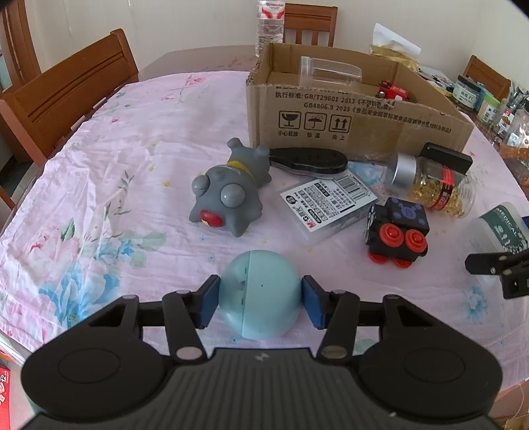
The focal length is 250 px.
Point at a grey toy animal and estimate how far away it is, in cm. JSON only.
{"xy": [231, 192], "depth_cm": 16.8}
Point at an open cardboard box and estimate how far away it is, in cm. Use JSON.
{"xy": [346, 122], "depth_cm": 20.9}
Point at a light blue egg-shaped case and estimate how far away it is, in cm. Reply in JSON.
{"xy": [260, 292], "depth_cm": 12.7}
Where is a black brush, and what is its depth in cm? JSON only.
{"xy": [311, 161], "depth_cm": 21.3}
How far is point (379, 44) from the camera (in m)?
0.449
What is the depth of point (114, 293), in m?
0.154
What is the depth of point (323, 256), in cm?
17.8
